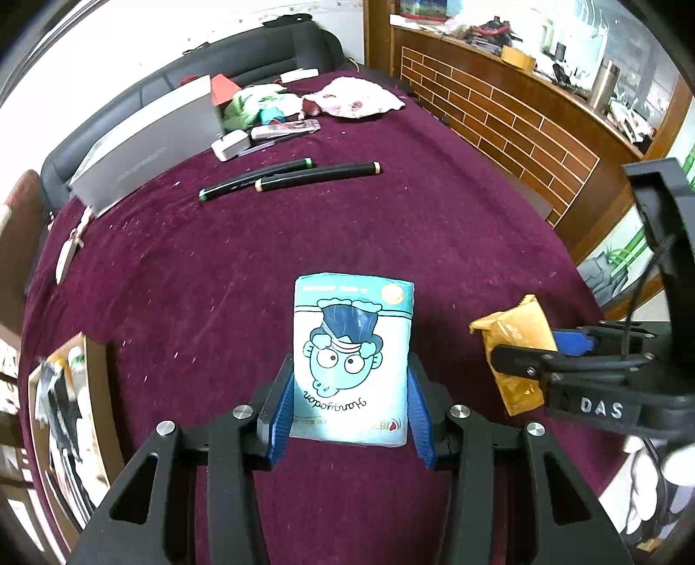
Checking the cloth seen at (216, 283) against the tissue pack seen at (352, 360), the one with less depth is the tissue pack.
Checking point (317, 68) against point (203, 435), the one with less depth is point (203, 435).
Checking point (296, 393) against point (524, 204), the one with less depth is point (296, 393).
Checking point (534, 183) against point (538, 310), the one with less depth is point (538, 310).
The 3D distance between the tissue pack seen at (352, 360) and point (524, 204) comes to 30.7 centimetres.
From where the picture was taken, point (350, 139) is about 33.4 centimetres away.
